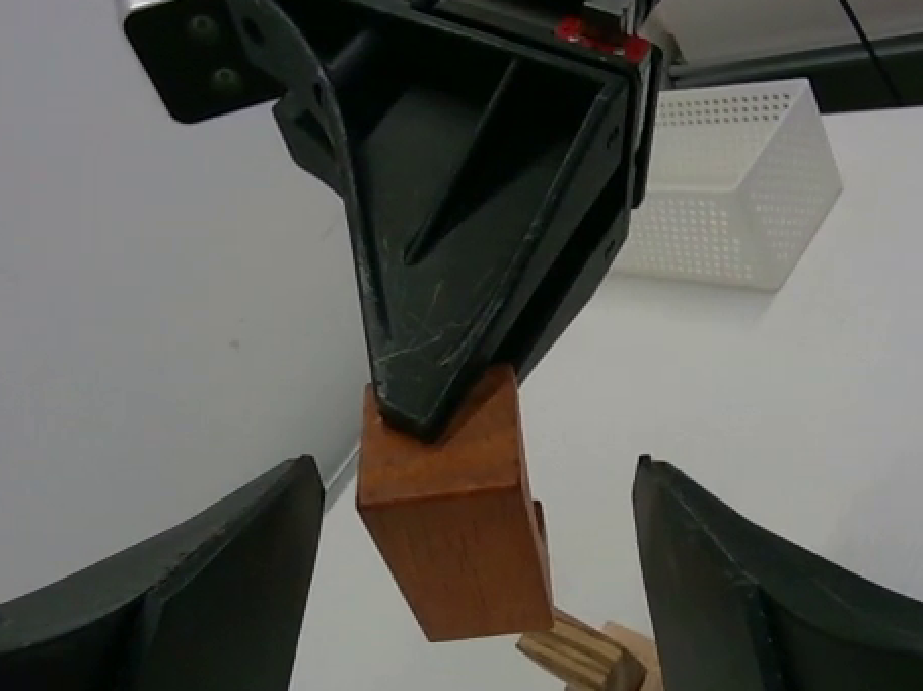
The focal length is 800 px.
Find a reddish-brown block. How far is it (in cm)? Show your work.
Pixel: (445, 505)
Opposite edges: (365, 525), (531, 496)
Apparent span = sqrt((531 - 365)**2 + (525 - 496)**2) = 169 px
True span ~ 3.0 cm
Depth = focal length * true span / apparent span = 800 * 3.0 / 169 = 14.2 cm
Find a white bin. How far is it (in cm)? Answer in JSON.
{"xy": [741, 191], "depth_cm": 54.5}
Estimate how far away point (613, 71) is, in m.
0.16
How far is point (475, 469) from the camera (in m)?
0.14
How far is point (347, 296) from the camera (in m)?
0.77
